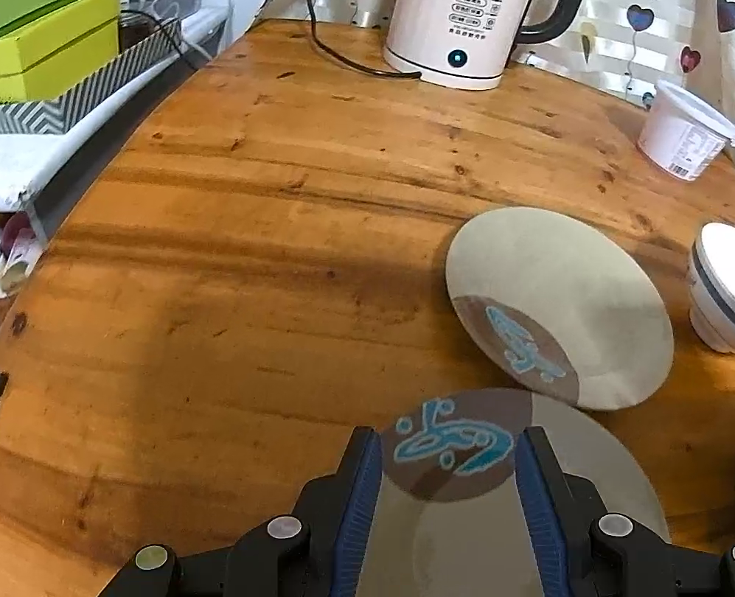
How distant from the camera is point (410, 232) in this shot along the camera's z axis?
0.287m

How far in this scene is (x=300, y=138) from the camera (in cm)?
34.2

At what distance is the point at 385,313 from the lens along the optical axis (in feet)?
0.795

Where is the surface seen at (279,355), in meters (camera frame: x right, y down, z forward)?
(-0.044, 0.027, 0.218)

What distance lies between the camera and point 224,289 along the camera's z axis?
240 mm

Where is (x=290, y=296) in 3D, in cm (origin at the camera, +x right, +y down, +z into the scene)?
(-4.2, -0.1, 24.2)

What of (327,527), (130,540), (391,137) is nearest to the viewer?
(327,527)

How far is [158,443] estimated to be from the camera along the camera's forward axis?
18.2 cm

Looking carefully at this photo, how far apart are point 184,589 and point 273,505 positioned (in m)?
0.111

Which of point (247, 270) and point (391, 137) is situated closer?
point (247, 270)

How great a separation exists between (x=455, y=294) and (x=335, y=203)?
111mm

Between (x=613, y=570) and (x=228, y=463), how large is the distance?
161 millimetres

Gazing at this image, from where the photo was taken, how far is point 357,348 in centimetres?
22.6

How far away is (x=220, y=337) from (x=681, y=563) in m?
0.211

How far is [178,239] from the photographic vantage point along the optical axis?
259 mm

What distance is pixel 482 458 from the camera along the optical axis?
0.179 meters

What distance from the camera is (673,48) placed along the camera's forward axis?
53.0 cm

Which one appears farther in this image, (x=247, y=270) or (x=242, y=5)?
(x=242, y=5)

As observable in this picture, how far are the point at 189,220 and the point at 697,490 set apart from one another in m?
0.345

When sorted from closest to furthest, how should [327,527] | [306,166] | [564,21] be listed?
[327,527] < [306,166] < [564,21]

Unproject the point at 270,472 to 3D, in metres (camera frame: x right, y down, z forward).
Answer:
(-0.044, 0.073, 0.181)

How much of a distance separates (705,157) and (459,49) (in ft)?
1.003
